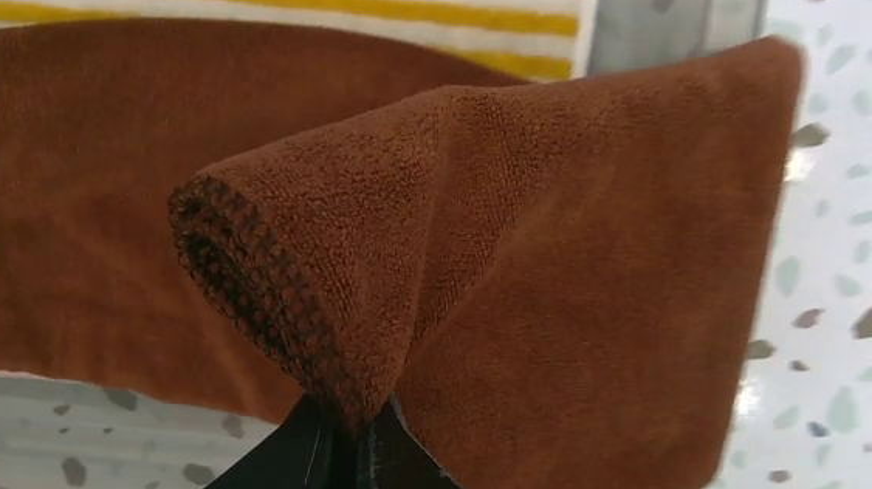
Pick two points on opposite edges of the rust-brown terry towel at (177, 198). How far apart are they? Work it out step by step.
Physical size: about 15.3 cm
Opposite edges: (149, 393), (204, 20)
Size in the image = sqrt((204 - 149)^2 + (393 - 20)^2) = 377 px
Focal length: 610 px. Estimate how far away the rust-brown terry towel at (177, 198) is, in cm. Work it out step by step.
Depth = focal length * physical size / size in the image = 610 * 15.3 / 377 = 24.8 cm
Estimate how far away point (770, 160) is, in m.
0.209
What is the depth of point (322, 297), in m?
0.110
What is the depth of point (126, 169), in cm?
23.1
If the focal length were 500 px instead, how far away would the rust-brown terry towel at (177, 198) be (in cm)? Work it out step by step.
Depth = focal length * physical size / size in the image = 500 * 15.3 / 377 = 20.3 cm
